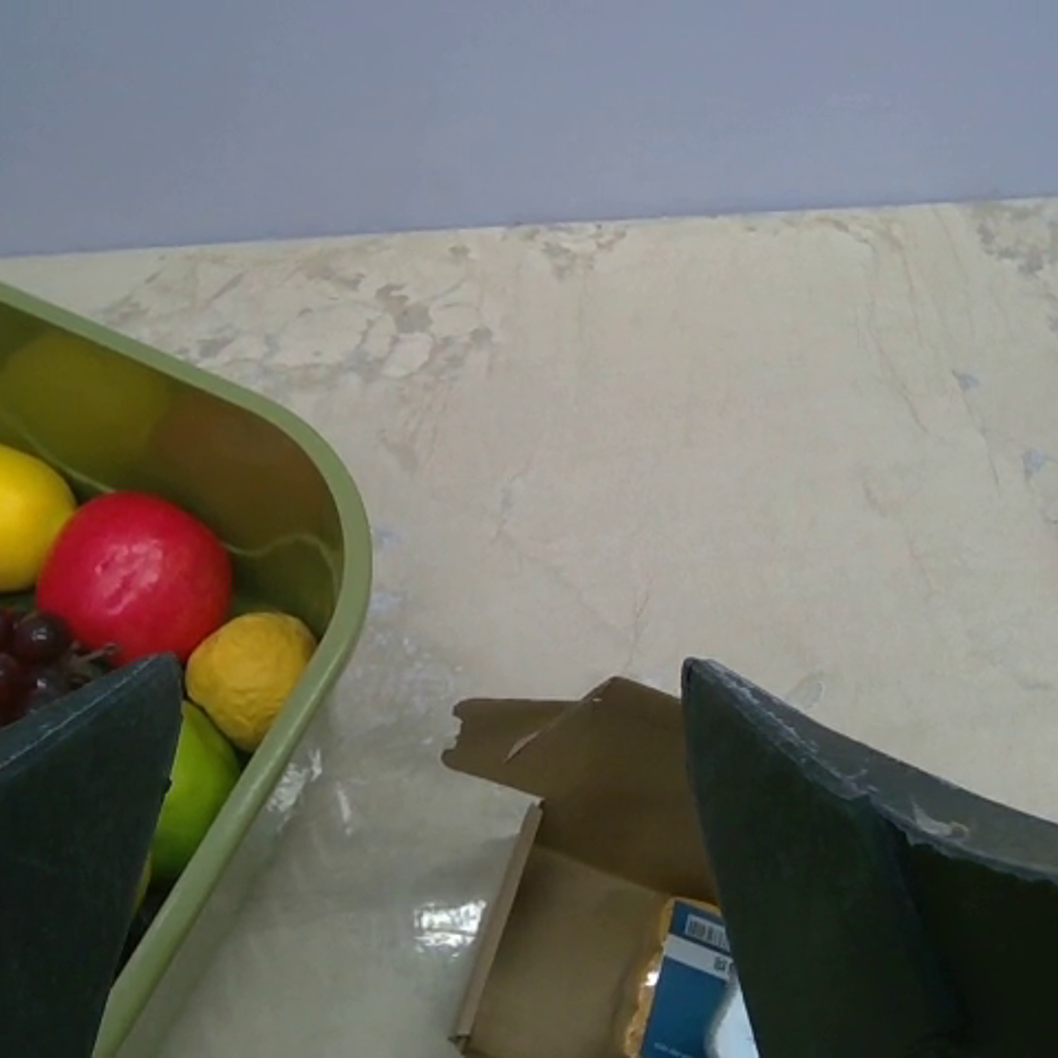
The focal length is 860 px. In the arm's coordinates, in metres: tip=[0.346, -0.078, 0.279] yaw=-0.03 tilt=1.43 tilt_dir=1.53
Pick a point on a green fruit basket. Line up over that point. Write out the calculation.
Green fruit basket: pixel (318, 508)
Where the gripper would land: (408, 931)
Offset right in the image ≈ -0.037 m
Offset up in the image ≈ 0.114 m
Image right, in the arm's axes = (cos(yaw), sin(yaw)) = (cos(-0.03), sin(-0.03)) = (1.000, -0.030)
Image up, in the arm's axes = (-sin(yaw), cos(yaw)) = (0.030, 1.000)
Move = offset right × image right + offset up × image up = -0.037 × (1.000, -0.030) + 0.114 × (0.030, 1.000) = (-0.034, 0.115) m
Goal = tip + move = (0.346, -0.078) + (-0.034, 0.115) = (0.312, 0.037) m
Length of the move = √((-0.034)² + 0.115²) = 0.120 m
Lined up to begin with (within 0.02 m)? 0.120 ≥ 0.02, so no
